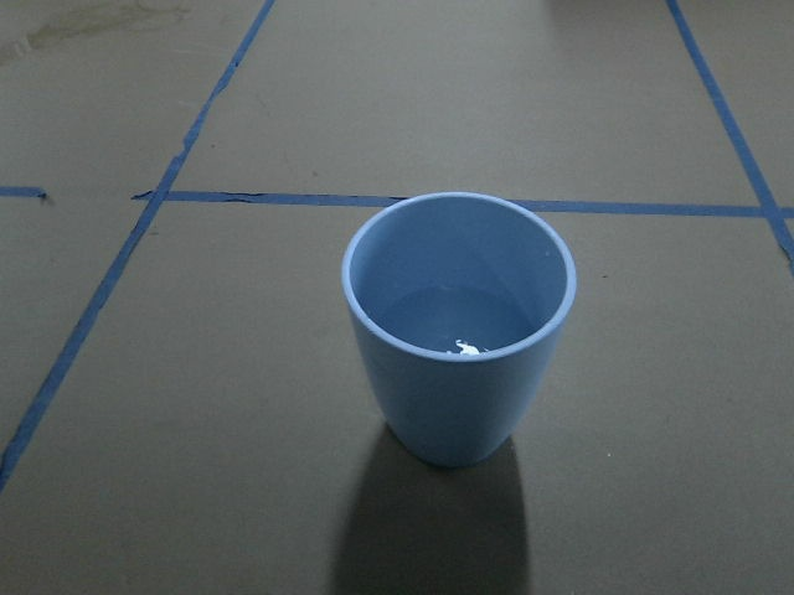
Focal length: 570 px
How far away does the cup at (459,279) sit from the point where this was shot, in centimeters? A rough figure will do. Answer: 25
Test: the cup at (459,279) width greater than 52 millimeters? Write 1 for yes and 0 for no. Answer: 1
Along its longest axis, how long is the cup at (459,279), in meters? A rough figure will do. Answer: 0.11
